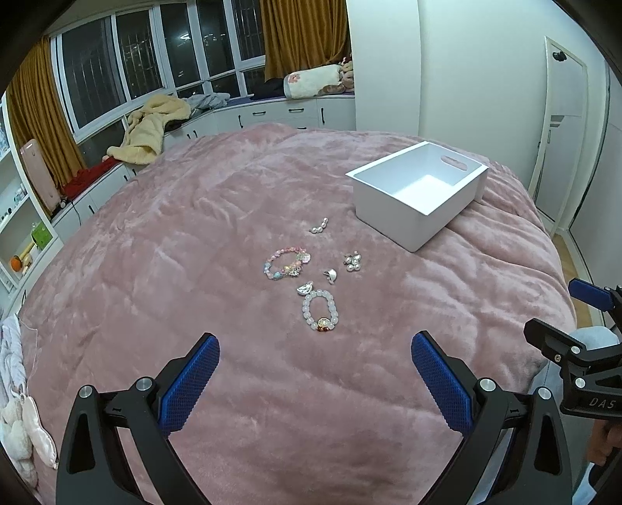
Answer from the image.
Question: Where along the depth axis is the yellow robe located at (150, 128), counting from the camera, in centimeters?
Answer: Approximately 135.9 centimeters.

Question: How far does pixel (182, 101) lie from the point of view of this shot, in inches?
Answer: Approximately 63.0 inches.

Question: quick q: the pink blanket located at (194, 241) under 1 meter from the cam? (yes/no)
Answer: Yes.

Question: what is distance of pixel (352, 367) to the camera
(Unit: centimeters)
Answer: Approximately 29.1 centimeters.

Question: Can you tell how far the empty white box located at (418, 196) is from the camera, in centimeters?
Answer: Approximately 50.9 centimeters.

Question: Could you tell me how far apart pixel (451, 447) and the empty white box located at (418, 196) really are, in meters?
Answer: Approximately 0.506 meters.

